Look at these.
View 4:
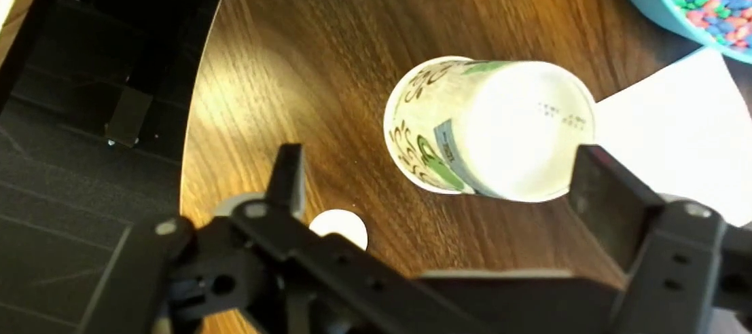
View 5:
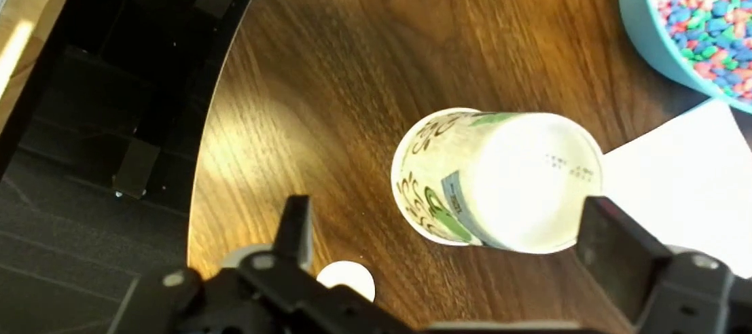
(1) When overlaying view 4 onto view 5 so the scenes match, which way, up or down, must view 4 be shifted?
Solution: Down.
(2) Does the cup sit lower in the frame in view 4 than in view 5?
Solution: No.
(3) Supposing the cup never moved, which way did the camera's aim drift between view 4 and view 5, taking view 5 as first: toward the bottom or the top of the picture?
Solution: The bottom.
